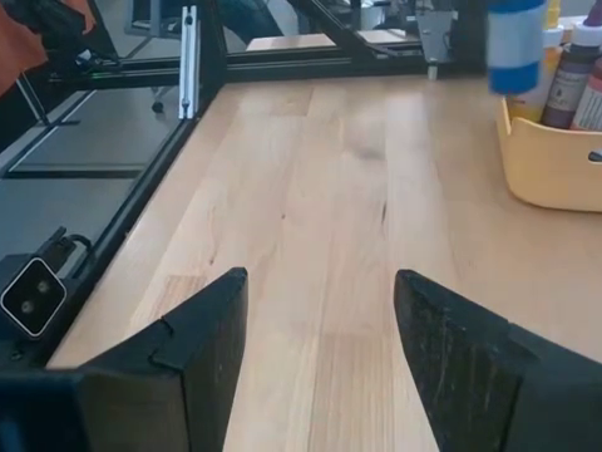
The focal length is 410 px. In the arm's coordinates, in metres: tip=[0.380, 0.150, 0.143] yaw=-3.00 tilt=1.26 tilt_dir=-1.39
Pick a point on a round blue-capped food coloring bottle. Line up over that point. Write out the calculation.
Round blue-capped food coloring bottle: at (514, 52)
Going straight down, the gripper lands: below the picture
Gap right in the picture ≈ 0.144 m
Gap up in the picture ≈ 0.214 m
Picture right, in the arm's axes = (cos(yaw), sin(yaw)) = (cos(-3.00), sin(-3.00)) = (-0.990, -0.141)
Picture up, in the arm's axes = (-sin(yaw), cos(yaw)) = (0.141, -0.990)
Move = gap right × picture right + gap up × picture up = 0.144 × (-0.990, -0.141) + 0.214 × (0.141, -0.990) = (-0.112, -0.232) m
Target = tip + move = (0.380, 0.150) + (-0.112, -0.232) = (0.268, -0.082) m
Distance to move = √((-0.112)² + (-0.232)²) = 0.258 m
Already lined up (within 0.02 m)? 0.258 ≥ 0.02, so no
